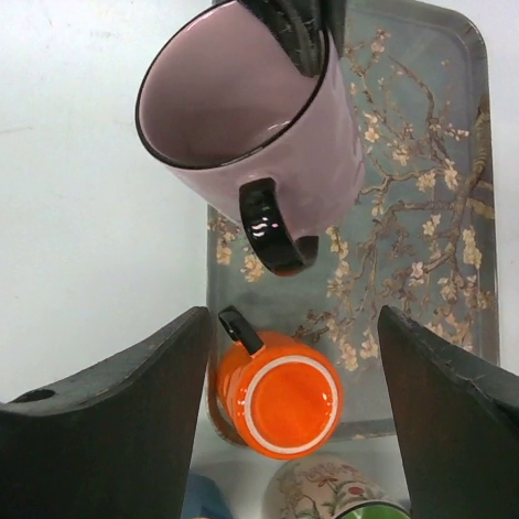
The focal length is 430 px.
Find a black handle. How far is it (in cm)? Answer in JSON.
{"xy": [285, 256], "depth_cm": 16.3}
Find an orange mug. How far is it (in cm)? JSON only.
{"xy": [278, 388], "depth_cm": 31.0}
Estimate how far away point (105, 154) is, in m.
0.365
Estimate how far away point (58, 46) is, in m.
0.360
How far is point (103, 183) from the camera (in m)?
0.363
